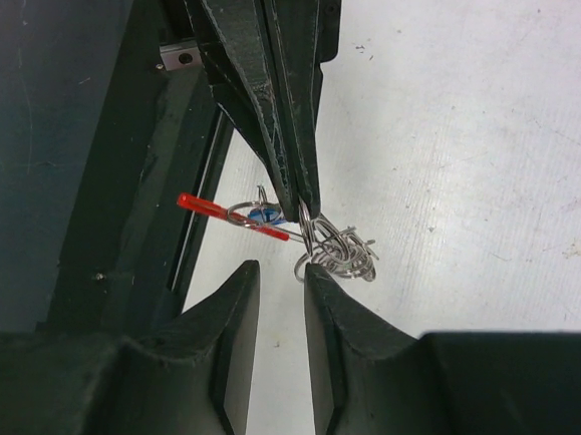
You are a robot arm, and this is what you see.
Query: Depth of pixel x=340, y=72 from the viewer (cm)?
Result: Roughly 41.3 centimeters
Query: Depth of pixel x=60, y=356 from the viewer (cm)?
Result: Roughly 3.2 centimeters
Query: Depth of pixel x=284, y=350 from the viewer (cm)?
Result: Roughly 39.4 centimeters
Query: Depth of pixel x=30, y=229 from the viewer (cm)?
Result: Roughly 44.9 centimeters
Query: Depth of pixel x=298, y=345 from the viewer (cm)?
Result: Roughly 39.3 centimeters
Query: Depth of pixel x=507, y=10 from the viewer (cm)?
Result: Roughly 39.3 centimeters
